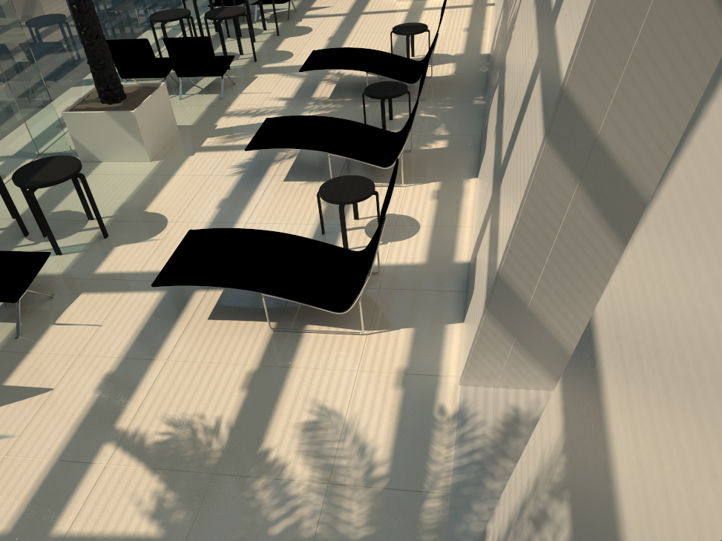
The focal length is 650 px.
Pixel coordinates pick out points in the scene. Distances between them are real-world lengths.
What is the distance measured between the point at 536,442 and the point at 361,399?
272 cm

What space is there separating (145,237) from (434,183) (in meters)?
3.27

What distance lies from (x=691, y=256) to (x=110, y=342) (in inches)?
206

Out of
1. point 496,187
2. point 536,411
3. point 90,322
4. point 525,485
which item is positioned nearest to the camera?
point 525,485

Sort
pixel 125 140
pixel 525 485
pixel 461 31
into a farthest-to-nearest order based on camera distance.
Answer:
pixel 461 31, pixel 125 140, pixel 525 485

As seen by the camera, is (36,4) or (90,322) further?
(36,4)

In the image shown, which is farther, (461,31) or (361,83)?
(461,31)

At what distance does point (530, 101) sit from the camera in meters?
4.69

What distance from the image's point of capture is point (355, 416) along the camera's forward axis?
4694 mm

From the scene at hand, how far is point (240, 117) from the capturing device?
9856 millimetres

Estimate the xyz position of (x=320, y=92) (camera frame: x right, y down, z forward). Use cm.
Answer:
(-61, -263, 1043)

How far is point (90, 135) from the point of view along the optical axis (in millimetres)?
8772

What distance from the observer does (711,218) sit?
1.36 m

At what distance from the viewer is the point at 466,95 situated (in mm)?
9831

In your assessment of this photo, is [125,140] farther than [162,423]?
Yes

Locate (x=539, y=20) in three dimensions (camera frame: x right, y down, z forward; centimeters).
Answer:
(136, -187, 534)

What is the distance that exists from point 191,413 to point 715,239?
424cm

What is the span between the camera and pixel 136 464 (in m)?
4.48

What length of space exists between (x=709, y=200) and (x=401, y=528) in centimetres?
304

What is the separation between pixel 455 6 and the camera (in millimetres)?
13732

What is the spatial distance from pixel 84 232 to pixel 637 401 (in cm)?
704

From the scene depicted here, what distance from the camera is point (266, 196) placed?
7.77 m

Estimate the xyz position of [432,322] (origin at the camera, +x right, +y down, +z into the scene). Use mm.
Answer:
(611, 442, 5562)
